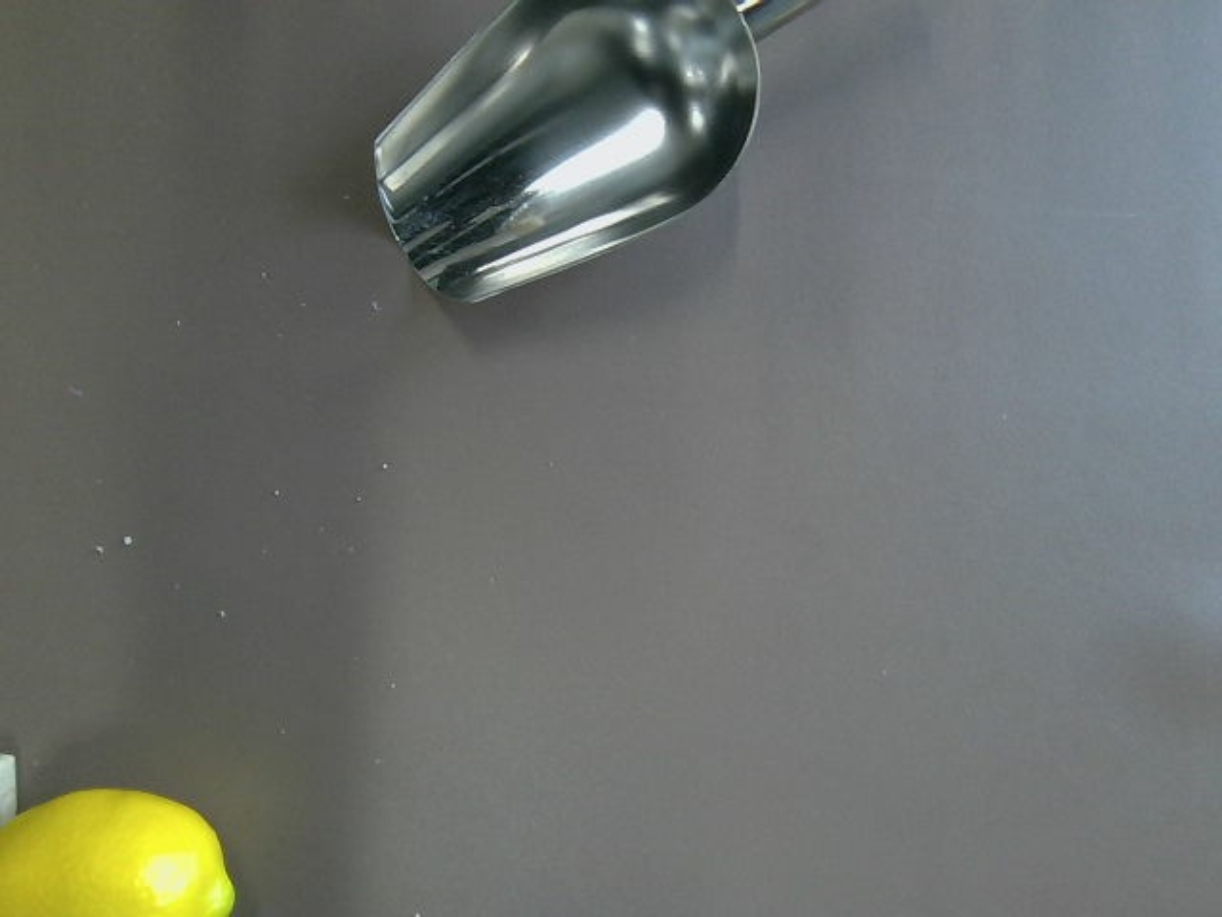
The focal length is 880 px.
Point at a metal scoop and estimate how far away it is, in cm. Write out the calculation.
Pixel: (583, 119)
Endpoints: (380, 198), (755, 48)
Size in the image = √((755 − 380)² + (198 − 48)²) = 404 px
True size ≈ 14.6 cm
Distance = focal length × true size ÷ size in the image = 880 × 14.6 ÷ 404 = 31.8 cm
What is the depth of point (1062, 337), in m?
0.364
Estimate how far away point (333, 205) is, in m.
0.344
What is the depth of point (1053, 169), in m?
0.362
